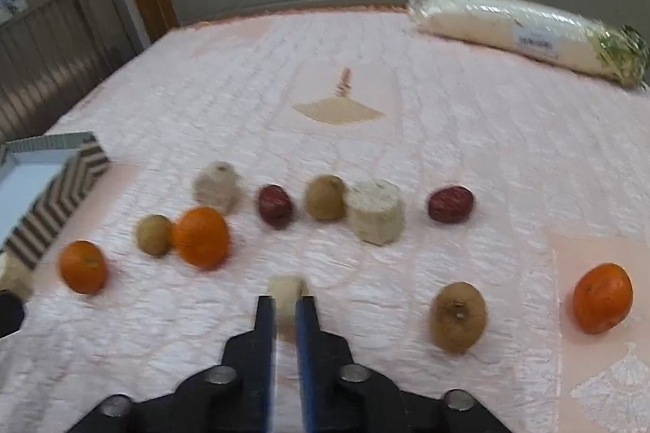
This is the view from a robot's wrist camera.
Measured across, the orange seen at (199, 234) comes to 0.032 metres.
